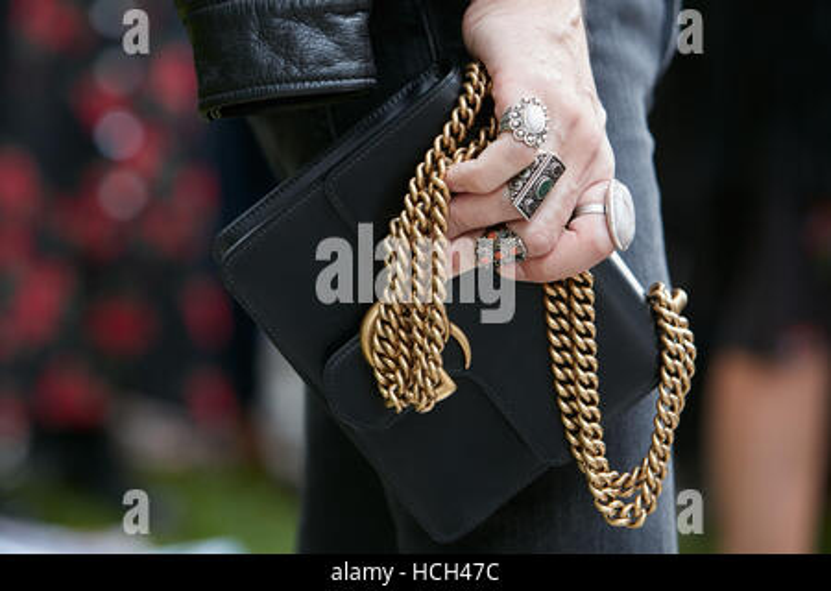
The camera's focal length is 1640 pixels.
Tell me if the black leather clutch bag would slide into a 50 cm opening without touching the sides.
A. No
B. Yes
B
What is the longest measurement of the black enamel ring at [534, 183]?
A. 19.0 cm
B. 3.2 cm
C. 5.8 cm
D. 10.5 cm
B
Distance, the black leather clutch bag at [505, 357] to the black enamel ring at [534, 183]?
A. 14.9 cm
B. 22.1 cm
C. 10.1 cm
D. 6.8 cm
C
Before I do anything, I need to know how wide the black enamel ring at [534, 183] is.
A. 3.1 cm
B. 1.7 cm
B
